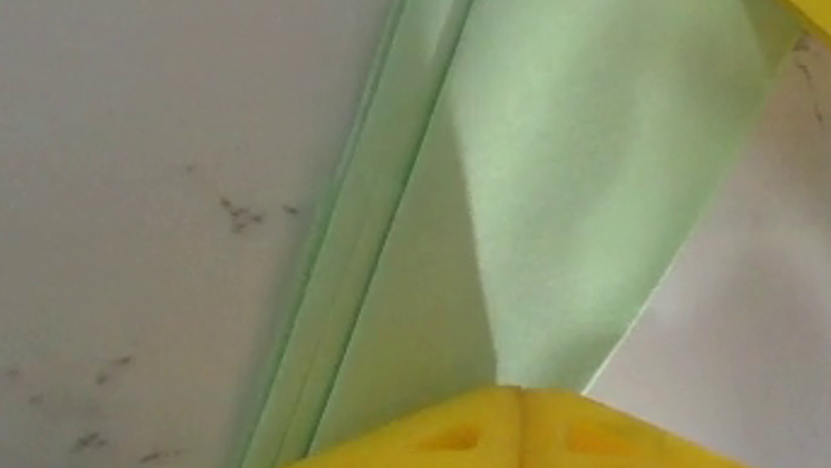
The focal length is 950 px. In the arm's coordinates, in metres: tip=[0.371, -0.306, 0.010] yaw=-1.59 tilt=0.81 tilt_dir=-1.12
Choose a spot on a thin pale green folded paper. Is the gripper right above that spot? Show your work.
Thin pale green folded paper: pixel (587, 127)
Going straight down, the gripper lands at: (511, 437)
Gap right in the image ~ 0.009 m
Gap up in the image ~ 0.031 m
Image right, in the arm's axes = (cos(yaw), sin(yaw)) = (cos(-1.59), sin(-1.59)) = (-0.019, -1.000)
Image up, in the arm's axes = (-sin(yaw), cos(yaw)) = (1.000, -0.019)
Move = gap right * image right + gap up * image up = 0.009 * (-0.019, -1.000) + 0.031 * (1.000, -0.019) = (0.031, -0.010) m
New position = tip + move = (0.371, -0.306) + (0.031, -0.010) = (0.402, -0.316) m
Distance to move = sqrt(0.031**2 + (-0.010)**2) = 0.033 m
Lined up (within 0.02 m)? 0.033 >= 0.02, so no
